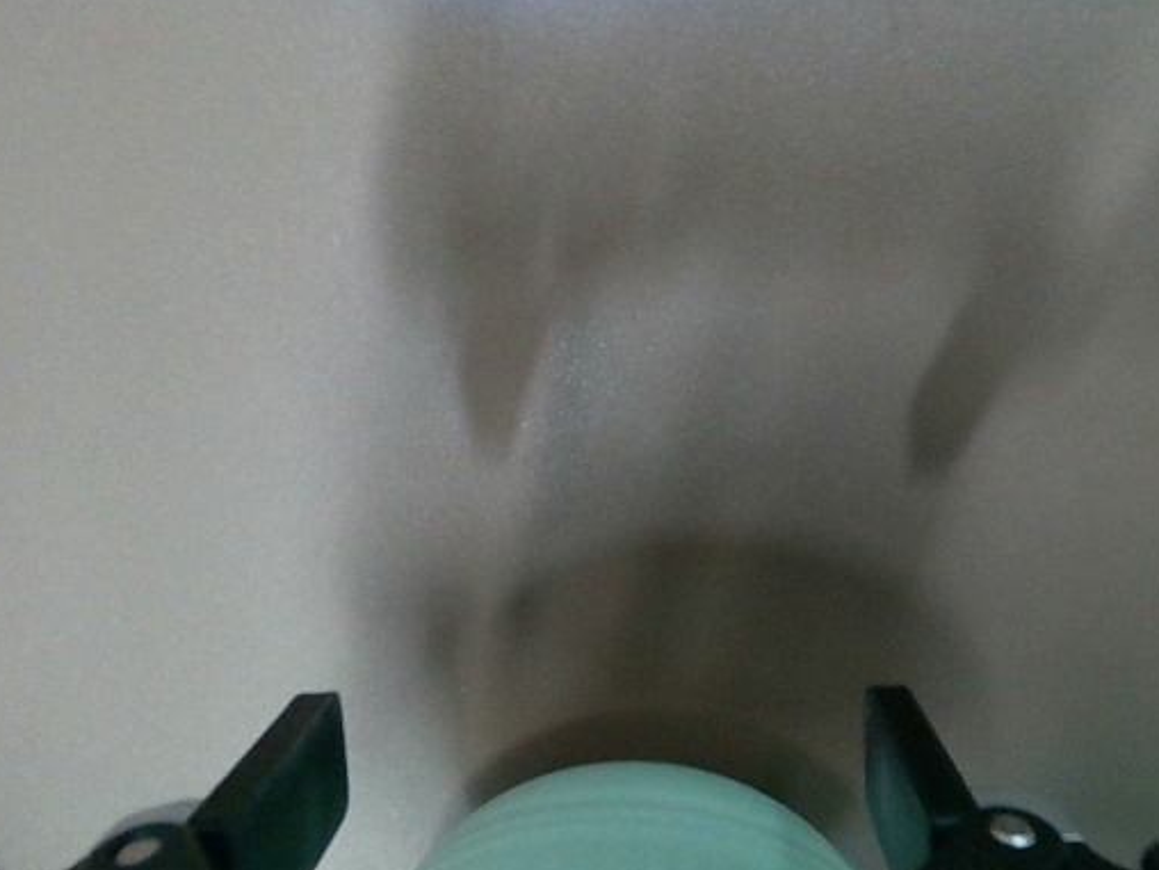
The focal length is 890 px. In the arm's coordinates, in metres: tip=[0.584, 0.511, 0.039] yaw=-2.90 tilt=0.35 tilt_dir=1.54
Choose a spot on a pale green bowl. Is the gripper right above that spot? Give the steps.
Pale green bowl: at (608, 841)
Spot straight below the gripper: (634, 565)
Gap right in the image ≈ -0.001 m
Gap up in the image ≈ -0.039 m
Image right, in the arm's axes = (cos(yaw), sin(yaw)) = (cos(-2.90), sin(-2.90)) = (-0.971, -0.239)
Image up, in the arm's axes = (-sin(yaw), cos(yaw)) = (0.239, -0.971)
Move = gap right × image right + gap up × image up = -0.001 × (-0.971, -0.239) + (-0.039) × (0.239, -0.971) = (-0.008, 0.038) m
New position = tip + move = (0.584, 0.511) + (-0.008, 0.038) = (0.576, 0.549) m
Distance to move = √((-0.008)² + 0.038²) = 0.039 m
Lined up (within 0.02 m)? 0.039 ≥ 0.02, so no
